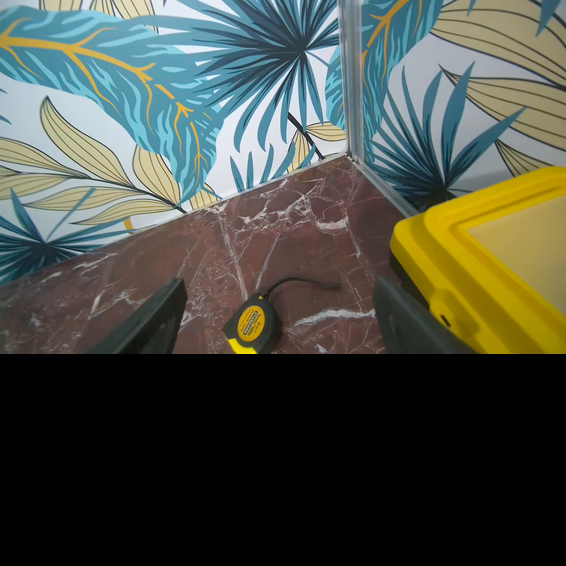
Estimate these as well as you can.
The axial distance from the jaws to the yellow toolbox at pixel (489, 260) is 3.7 cm.
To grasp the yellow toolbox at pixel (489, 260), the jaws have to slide right.
